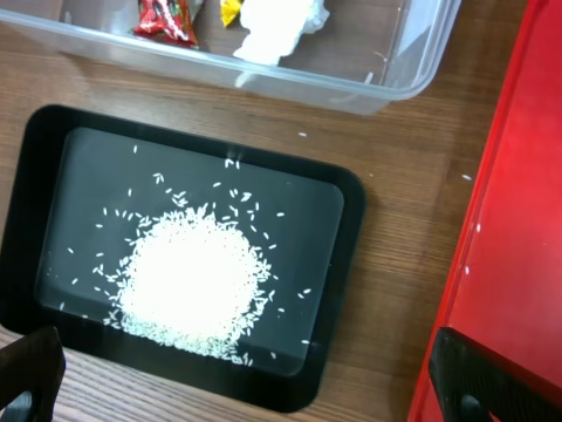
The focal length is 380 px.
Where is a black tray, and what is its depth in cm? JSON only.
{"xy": [81, 168], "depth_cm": 33.3}
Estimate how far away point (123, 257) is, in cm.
32.9
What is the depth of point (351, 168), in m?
0.309
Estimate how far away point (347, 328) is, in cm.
31.2
